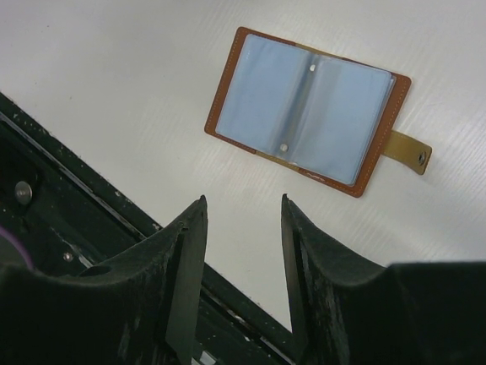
the tan strap at (409, 151) measured width (m):
0.021
camera-to-tan strap at (409, 151) distance (m):
0.256
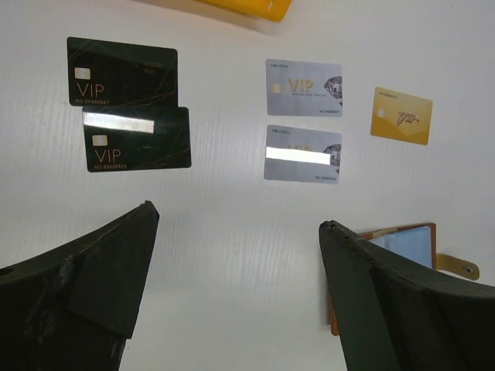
the gold-tan card at (401, 115) measured width (m):
0.053
camera-to-card holder at (413, 241) distance (m):
0.349
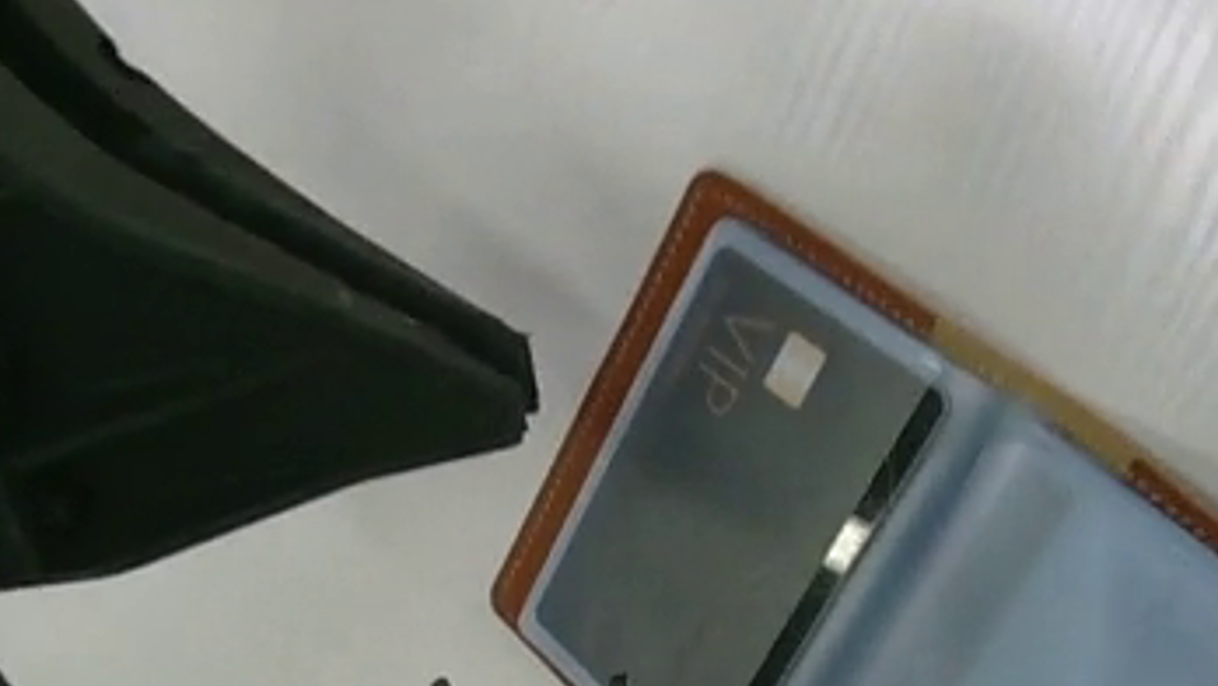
camera-to-wallet distance (m):
0.220
